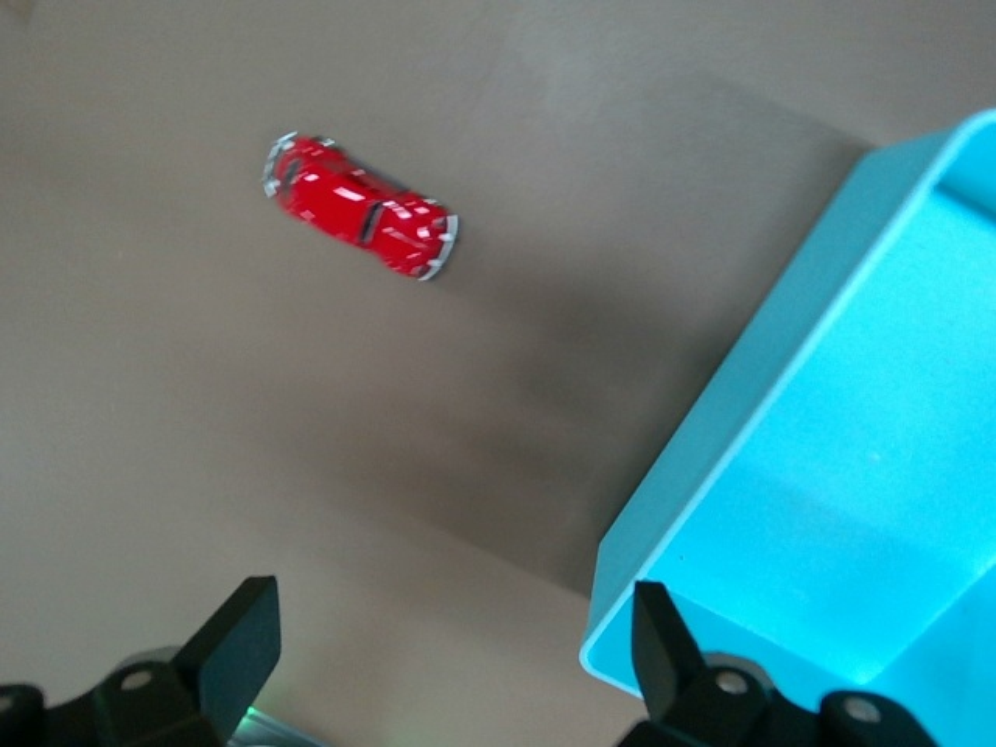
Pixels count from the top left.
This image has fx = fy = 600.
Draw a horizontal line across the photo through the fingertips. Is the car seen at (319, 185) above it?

Yes

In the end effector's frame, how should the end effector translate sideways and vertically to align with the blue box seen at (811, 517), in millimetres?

Right by 216 millimetres, down by 59 millimetres

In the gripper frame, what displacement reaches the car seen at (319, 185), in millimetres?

Left by 89 millimetres, up by 145 millimetres, forward by 192 millimetres

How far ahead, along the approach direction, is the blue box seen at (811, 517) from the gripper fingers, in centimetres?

Approx. 22.1 centimetres

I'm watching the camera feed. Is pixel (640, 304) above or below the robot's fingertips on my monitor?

Above

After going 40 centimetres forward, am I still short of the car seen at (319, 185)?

No

